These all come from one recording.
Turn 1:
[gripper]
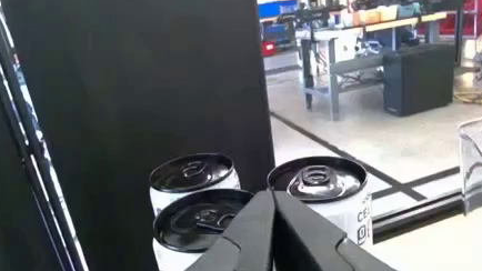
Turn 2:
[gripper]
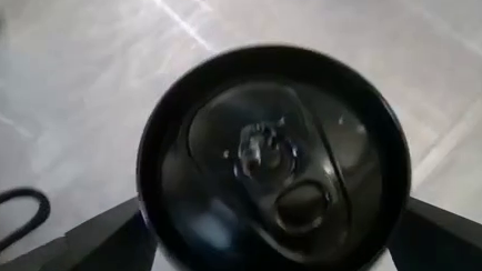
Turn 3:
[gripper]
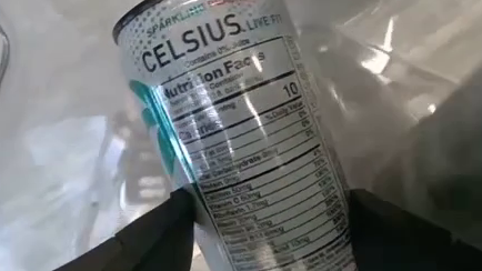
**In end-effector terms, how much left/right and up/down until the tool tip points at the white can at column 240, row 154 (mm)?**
11 left and 23 up

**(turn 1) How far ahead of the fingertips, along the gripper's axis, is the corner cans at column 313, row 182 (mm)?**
81

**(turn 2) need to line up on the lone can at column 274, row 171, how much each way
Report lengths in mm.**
2 left and 19 up

